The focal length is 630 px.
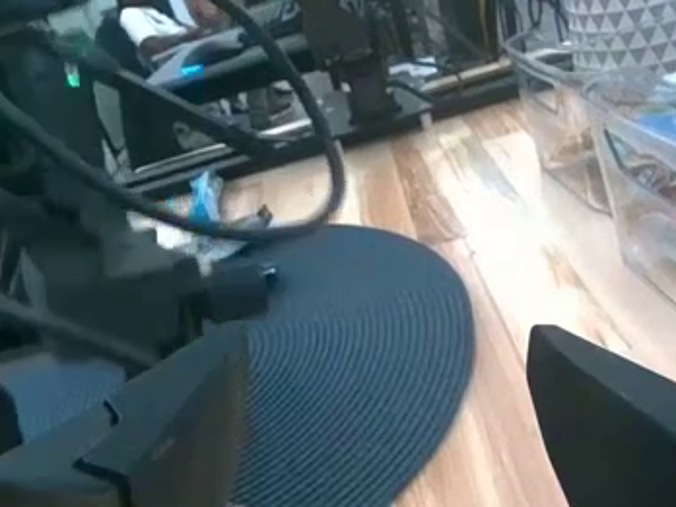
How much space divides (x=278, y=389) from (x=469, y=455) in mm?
123

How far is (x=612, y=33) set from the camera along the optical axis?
1.922 feet

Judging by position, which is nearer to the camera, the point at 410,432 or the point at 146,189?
the point at 410,432

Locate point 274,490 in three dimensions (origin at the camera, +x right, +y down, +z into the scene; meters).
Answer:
(-0.030, 0.113, 0.303)

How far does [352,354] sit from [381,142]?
38.6cm

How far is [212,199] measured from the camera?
0.657 m

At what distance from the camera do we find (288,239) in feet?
1.795

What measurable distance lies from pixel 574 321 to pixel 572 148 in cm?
21.9

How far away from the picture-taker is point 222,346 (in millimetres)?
94

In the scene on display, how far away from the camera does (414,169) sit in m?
0.618

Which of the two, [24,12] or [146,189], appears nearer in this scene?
[24,12]

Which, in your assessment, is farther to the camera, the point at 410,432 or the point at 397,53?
the point at 397,53

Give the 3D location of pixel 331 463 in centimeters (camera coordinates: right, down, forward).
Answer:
(-0.3, 10.2, 30.9)

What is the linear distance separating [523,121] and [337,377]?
15.80 inches

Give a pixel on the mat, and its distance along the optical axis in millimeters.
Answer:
[368,352], 377 millimeters

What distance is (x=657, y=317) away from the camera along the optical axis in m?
0.339

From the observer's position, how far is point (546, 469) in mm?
275

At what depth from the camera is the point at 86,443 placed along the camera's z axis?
0.064 metres
